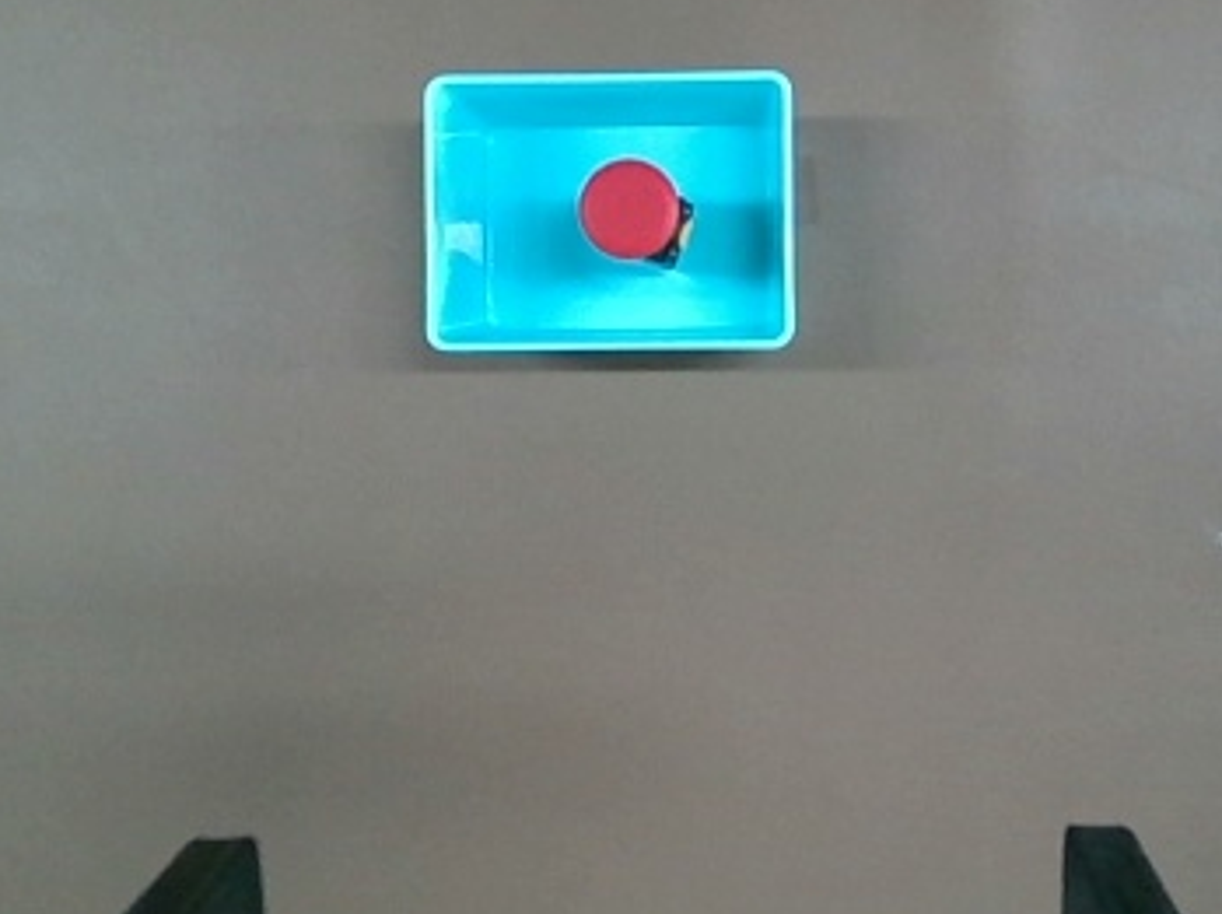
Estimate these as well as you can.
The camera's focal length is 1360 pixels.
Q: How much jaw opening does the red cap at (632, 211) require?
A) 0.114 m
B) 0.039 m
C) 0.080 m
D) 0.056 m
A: B
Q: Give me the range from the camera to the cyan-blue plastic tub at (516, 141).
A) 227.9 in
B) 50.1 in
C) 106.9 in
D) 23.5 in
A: D
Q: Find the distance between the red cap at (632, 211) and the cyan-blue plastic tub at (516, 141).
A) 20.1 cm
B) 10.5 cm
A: B
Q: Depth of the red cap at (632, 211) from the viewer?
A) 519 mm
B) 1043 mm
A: A
